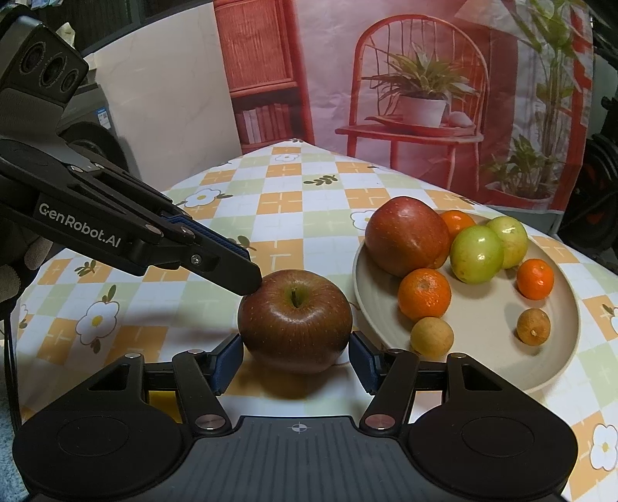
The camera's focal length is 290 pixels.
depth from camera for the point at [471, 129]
about 0.663 meters
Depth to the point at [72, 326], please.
about 0.226 meters
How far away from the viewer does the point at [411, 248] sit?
about 0.190 meters
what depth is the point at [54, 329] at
about 0.223 meters
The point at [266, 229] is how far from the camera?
about 0.307 meters
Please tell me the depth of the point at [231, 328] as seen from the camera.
about 0.211 meters
